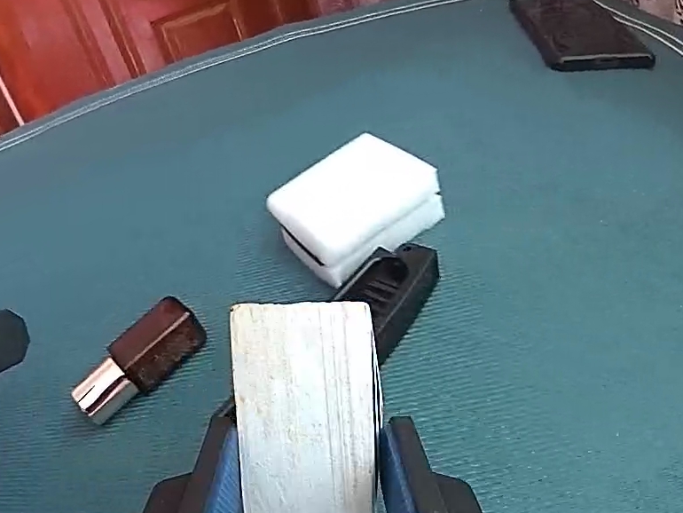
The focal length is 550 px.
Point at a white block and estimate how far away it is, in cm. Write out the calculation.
Location: (302, 364)
Edges: (238, 433), (378, 427)
Apparent span = √((378 − 238)² + (433 − 427)²) = 140 px
Actual span ≈ 3.0 cm
Distance = focal length × actual span ÷ apparent span = 550 × 3.0 ÷ 140 = 11.8 cm
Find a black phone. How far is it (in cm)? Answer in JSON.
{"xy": [573, 31], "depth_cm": 32.9}
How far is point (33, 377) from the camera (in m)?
0.236
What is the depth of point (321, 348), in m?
0.111
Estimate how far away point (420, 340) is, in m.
0.194
